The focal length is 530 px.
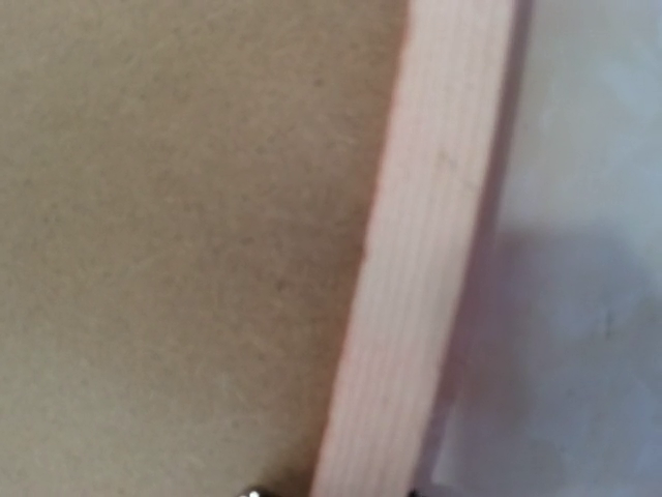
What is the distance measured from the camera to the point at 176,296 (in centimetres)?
10.7

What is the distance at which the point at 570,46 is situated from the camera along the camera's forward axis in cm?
9.0

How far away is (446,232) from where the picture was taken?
0.304 ft

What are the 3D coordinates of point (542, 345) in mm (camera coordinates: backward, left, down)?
(-93, -40, 18)

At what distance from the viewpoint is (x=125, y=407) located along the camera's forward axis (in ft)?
0.361

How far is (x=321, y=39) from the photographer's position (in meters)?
0.098

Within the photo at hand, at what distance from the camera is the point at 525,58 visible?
92 mm

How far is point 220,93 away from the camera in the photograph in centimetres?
10.2

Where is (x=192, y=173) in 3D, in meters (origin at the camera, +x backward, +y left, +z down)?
(-0.104, 0.027, -0.015)

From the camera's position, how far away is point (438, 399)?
0.095 m

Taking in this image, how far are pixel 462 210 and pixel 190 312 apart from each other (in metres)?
0.058

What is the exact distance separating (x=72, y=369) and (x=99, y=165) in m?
0.047

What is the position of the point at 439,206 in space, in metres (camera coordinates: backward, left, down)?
(-0.093, -0.020, -0.008)

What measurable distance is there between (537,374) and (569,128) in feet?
0.151

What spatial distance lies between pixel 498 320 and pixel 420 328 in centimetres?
1.4

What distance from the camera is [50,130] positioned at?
110mm

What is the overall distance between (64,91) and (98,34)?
15 mm

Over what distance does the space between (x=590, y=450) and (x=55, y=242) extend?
0.121 meters
